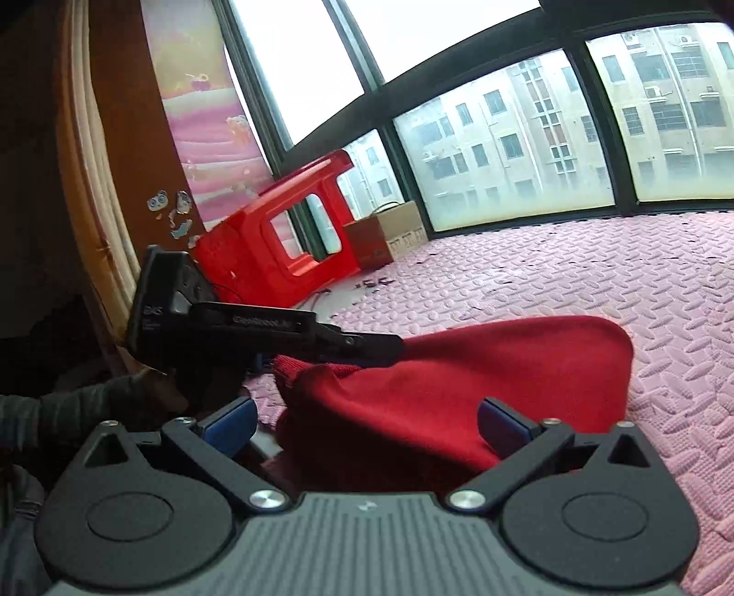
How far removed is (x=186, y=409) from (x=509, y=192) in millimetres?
841

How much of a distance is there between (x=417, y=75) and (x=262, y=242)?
61.0cm

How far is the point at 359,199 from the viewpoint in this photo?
3.770 ft

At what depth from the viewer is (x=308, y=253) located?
1.472 meters

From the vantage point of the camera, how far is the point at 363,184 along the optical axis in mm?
1103

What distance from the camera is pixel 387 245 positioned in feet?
2.884

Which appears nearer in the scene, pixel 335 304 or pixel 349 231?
pixel 335 304

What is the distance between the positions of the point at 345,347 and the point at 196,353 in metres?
0.106

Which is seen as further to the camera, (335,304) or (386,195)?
(386,195)

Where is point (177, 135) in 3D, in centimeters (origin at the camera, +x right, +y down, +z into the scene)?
(-73.7, -70.9, 104.4)

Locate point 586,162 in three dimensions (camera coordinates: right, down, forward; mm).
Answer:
(491, -346, 586)

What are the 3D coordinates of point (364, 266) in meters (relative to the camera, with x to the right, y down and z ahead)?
(-0.005, -0.146, 0.974)

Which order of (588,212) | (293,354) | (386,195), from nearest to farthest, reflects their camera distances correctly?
(293,354)
(588,212)
(386,195)

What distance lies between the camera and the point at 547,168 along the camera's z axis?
666 mm

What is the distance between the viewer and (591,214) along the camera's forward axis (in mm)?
612

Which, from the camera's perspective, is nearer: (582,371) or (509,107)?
(582,371)

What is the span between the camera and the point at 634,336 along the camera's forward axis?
0.223 metres

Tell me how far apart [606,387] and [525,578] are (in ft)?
0.499

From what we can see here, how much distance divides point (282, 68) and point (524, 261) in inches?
50.05

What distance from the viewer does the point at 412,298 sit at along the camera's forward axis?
544 mm

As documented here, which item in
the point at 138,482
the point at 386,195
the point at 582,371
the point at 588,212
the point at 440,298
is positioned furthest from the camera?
the point at 386,195

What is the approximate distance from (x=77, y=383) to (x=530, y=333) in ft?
4.723

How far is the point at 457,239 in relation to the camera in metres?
0.854
